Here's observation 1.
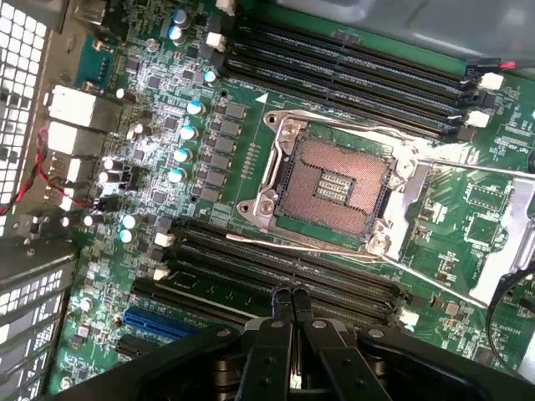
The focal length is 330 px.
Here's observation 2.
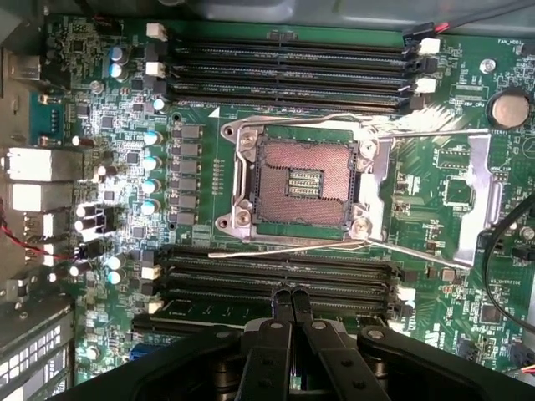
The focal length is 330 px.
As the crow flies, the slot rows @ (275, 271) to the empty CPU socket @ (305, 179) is 59 mm.
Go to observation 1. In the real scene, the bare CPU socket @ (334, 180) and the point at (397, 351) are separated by 118 mm, point to point.
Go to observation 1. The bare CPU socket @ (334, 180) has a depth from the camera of 196 mm.
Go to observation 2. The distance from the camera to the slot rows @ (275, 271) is 202 mm.
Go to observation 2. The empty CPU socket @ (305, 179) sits 197 mm from the camera.
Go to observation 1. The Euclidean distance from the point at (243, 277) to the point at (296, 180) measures 68 mm.
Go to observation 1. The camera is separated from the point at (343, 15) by 182 mm.
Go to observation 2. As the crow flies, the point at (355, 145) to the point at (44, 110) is 187 mm.
